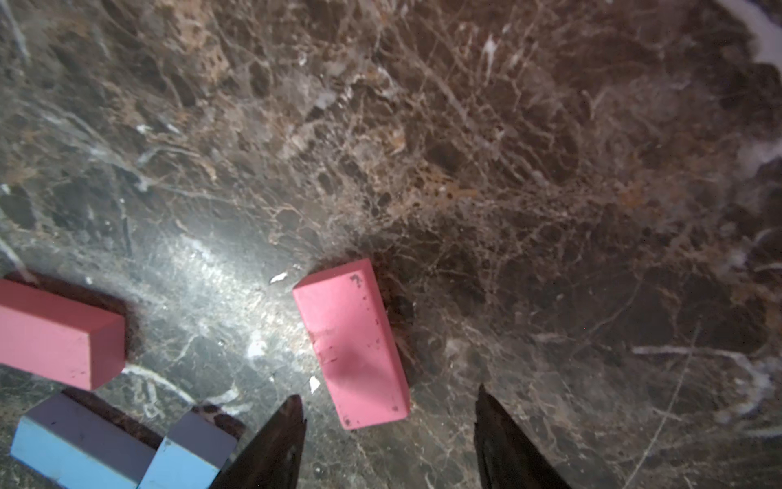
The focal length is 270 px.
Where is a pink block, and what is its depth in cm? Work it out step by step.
Pixel: (338, 296)
Endpoints: (318, 358), (391, 336)
Size in the image = √((391 − 318)² + (358 − 336)²) = 76 px
Physical size ≈ 2.9 cm
Distance from the camera = focal length × physical size / size in the image = 270 × 2.9 / 76 = 10.3 cm
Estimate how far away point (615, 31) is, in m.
0.085
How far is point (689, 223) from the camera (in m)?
0.096
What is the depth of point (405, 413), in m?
0.107
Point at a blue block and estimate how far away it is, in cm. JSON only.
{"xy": [66, 443], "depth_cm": 12.9}
